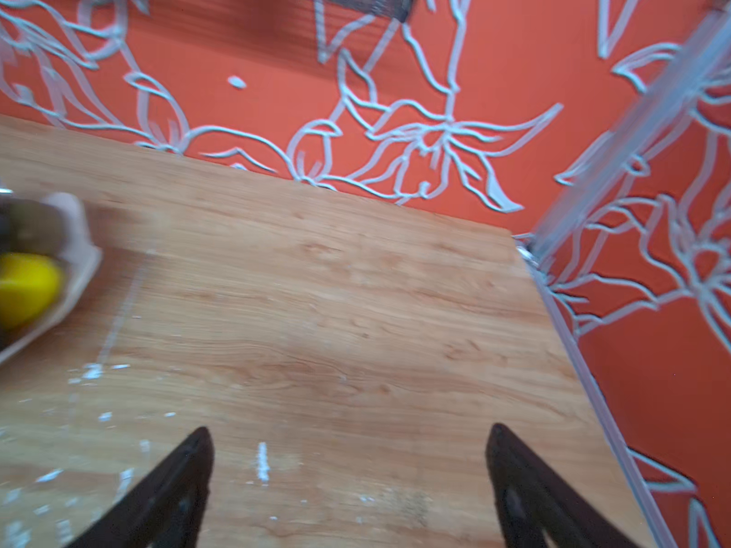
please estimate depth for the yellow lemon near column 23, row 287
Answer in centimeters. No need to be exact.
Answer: 25 cm
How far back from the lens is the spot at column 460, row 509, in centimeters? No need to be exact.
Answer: 29 cm
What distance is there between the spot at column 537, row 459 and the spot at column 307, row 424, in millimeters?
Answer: 255 mm
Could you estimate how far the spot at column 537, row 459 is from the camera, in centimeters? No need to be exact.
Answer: 8 cm
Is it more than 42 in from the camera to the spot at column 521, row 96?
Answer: No
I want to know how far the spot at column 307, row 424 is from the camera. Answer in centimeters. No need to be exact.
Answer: 30 cm
